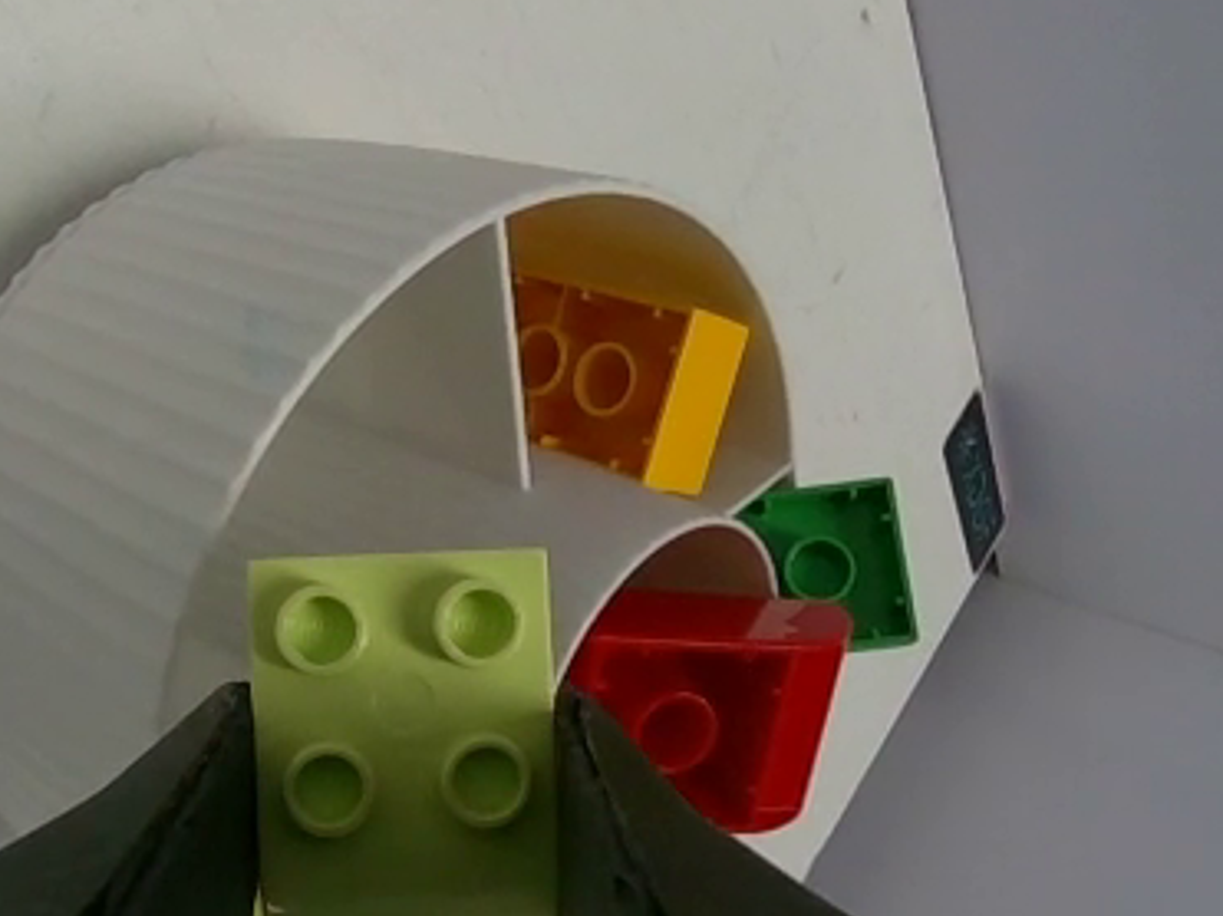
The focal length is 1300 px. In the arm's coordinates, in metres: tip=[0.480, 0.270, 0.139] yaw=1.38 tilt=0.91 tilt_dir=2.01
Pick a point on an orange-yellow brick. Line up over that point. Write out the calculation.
Orange-yellow brick: at (631, 380)
Where the gripper would land: (411, 716)
Error right in the image ≈ 0.089 m
Error up in the image ≈ 0.016 m
Image right, in the arm's axes = (cos(yaw), sin(yaw)) = (cos(1.38), sin(1.38)) = (0.190, 0.982)
Image up, in the arm's axes = (-sin(yaw), cos(yaw)) = (-0.982, 0.190)
Move = error right × image right + error up × image up = 0.089 × (0.190, 0.982) + 0.016 × (-0.982, 0.190) = (0.001, 0.090) m
Target = tip + move = (0.480, 0.270) + (0.001, 0.090) = (0.481, 0.360) m
Length of the move = √(0.001² + 0.090²) = 0.090 m
Already lined up (within 0.02 m)? 0.090 ≥ 0.02, so no
